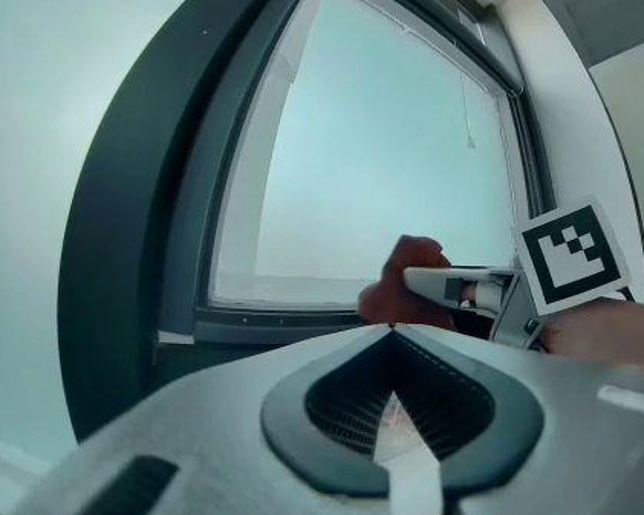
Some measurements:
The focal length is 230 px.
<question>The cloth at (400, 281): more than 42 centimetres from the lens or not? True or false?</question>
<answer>False</answer>
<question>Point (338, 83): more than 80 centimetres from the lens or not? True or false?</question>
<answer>False</answer>
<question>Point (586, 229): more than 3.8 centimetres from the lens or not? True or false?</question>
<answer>True</answer>
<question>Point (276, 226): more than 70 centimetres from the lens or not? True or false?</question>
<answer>False</answer>
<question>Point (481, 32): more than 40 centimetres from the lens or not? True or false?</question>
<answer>True</answer>
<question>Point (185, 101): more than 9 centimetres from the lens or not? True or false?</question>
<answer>True</answer>
